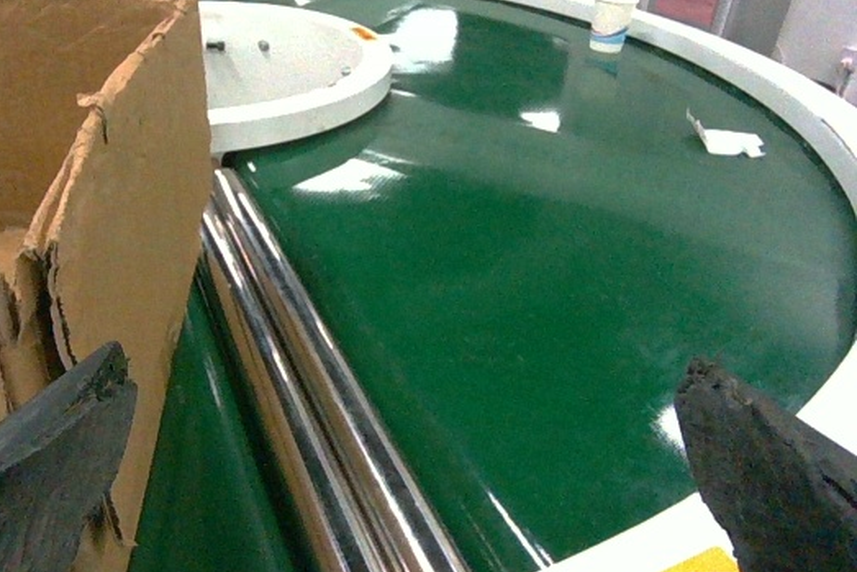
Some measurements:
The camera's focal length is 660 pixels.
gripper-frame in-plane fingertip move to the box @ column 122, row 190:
left: 0.10 m / down: 0.05 m
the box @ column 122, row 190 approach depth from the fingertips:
0.15 m
